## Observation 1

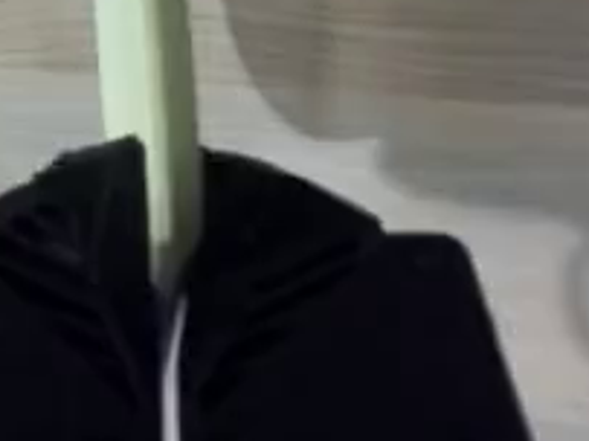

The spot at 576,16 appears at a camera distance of 11.5 inches.
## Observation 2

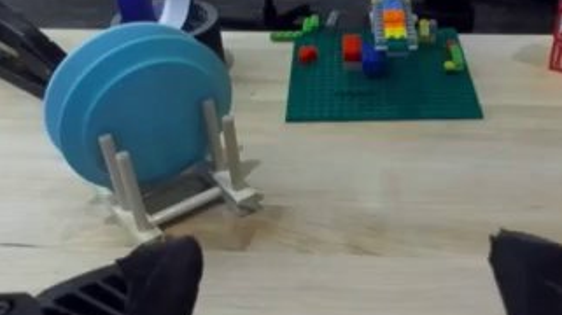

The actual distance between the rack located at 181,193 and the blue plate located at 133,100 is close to 3.5 inches.
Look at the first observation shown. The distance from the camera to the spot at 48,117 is 13.9 inches.
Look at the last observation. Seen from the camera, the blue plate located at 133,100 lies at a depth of 15.5 inches.
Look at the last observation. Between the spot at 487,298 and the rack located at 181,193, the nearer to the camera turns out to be the spot at 487,298.
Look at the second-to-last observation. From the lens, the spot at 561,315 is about 12.9 inches away.
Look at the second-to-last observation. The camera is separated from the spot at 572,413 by 13.4 inches.
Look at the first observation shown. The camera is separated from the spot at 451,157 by 12.5 inches.
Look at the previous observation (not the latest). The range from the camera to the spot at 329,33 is 12.3 inches.
